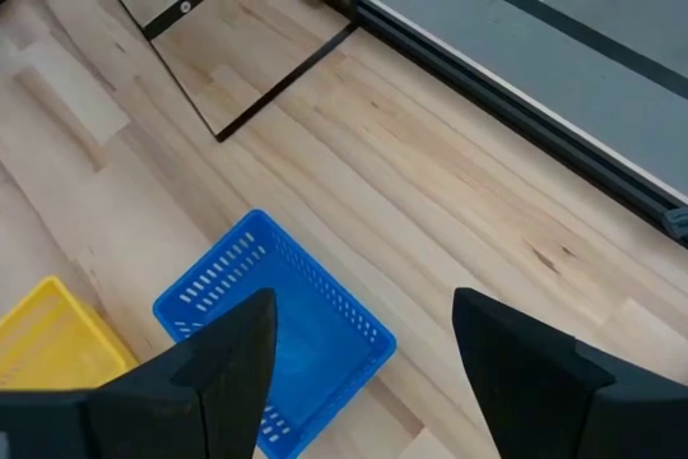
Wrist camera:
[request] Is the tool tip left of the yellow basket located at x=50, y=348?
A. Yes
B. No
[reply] B.
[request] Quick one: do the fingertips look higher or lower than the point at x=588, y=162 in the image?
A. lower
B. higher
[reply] A.
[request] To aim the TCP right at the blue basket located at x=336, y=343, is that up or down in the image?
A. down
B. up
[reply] A.
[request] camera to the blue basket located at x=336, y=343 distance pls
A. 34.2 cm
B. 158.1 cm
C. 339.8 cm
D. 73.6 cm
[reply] A.
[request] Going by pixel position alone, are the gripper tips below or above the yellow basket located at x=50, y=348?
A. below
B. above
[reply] B.
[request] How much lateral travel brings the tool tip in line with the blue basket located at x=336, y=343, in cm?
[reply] Left by 0.6 cm
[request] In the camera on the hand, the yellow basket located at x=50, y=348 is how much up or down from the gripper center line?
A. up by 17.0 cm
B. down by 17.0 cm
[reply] B.
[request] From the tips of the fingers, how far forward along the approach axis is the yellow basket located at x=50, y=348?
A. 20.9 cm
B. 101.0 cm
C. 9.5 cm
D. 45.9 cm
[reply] A.
